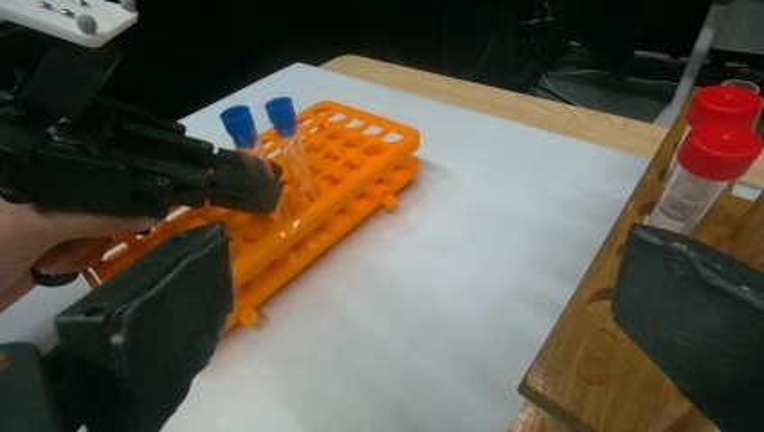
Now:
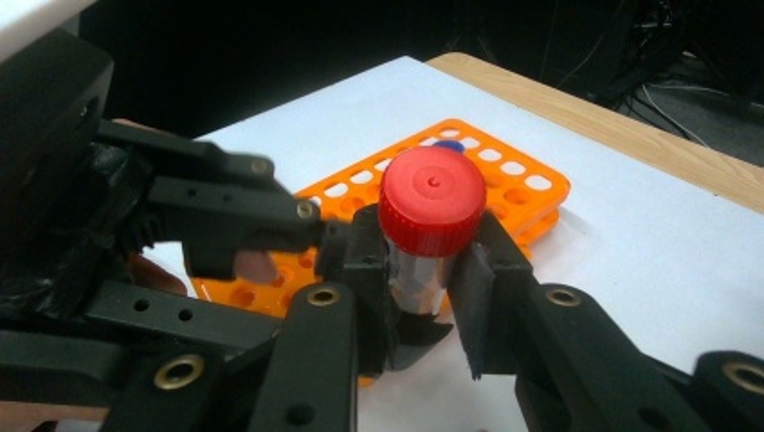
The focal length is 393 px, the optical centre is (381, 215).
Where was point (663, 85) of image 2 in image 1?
[559, 72]
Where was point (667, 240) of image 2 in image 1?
[512, 172]
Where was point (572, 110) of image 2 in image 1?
[444, 88]
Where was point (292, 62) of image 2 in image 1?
[204, 89]
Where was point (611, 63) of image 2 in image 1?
[508, 57]
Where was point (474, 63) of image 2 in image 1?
[362, 62]
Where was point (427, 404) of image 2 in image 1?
[308, 333]
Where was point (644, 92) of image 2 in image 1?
[543, 80]
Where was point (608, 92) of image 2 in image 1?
[511, 84]
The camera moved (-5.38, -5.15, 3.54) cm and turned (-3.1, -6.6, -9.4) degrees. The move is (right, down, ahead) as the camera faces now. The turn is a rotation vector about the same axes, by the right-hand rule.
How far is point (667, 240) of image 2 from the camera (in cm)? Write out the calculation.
Same point in image 1: (512, 172)
Lens distortion: small
With the camera's turn undone = (512, 172) rotated by (3.1, 6.6, 9.4) degrees = (573, 175)
Parallax in x = 573 − 667 = -94 px
Pixels from centre = 573 − 381 = 192 px
Depth = (focal length × move right − pixels from centre × move ahead) / parallax = (393 × (-5.38) − 192 × 3.54) / (-94) = (-2114.34 − 679.68) / (-94) = -2794.02 / (-94) = 29.7 cm
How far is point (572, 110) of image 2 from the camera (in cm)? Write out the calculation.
Same point in image 1: (444, 88)
Lens distortion: small
With the camera's turn undone = (444, 88) rotated by (3.1, 6.6, 9.4) degrees = (516, 77)
Parallax in x = 516 − 572 = -56 px
Pixels from centre = 516 − 381 = 135 px
Depth = (focal length × move right − pixels from centre × move ahead) / parallax = (393 × (-5.38) − 135 × 3.54) / (-56) = (-2114.34 − 477.9) / (-56) = -2592.24 / (-56) = 46.3 cm
